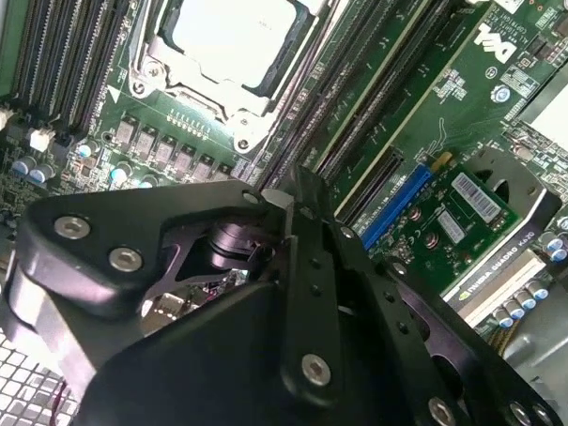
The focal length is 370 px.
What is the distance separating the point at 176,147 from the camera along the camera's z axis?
7.43 inches

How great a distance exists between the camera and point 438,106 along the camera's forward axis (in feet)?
0.58

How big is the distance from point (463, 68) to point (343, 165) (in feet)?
0.23

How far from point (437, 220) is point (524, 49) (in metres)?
0.09

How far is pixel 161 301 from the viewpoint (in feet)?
0.73

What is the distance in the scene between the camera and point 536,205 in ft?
0.41

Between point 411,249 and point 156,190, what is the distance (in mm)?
120

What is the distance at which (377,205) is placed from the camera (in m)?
0.20

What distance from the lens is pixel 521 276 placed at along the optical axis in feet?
0.69

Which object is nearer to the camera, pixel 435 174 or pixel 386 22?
pixel 386 22

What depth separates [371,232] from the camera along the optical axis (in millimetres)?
206

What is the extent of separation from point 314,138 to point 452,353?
115 mm

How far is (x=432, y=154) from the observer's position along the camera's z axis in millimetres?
189

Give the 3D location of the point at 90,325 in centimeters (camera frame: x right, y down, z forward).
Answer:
(-3.5, 2.0, 6.7)

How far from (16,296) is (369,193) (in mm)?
161

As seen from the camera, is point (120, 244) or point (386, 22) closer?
point (120, 244)

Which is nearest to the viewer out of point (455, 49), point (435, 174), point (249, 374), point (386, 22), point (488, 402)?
point (249, 374)

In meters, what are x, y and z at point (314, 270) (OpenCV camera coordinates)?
(0.008, 0.014, 0.094)

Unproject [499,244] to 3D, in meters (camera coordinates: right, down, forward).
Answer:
(0.077, 0.011, 0.133)

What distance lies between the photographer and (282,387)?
6.2cm

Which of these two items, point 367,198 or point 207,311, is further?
point 367,198

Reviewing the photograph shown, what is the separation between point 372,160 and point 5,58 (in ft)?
0.58

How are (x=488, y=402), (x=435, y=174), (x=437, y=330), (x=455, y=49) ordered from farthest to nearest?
(x=435, y=174) → (x=455, y=49) → (x=437, y=330) → (x=488, y=402)
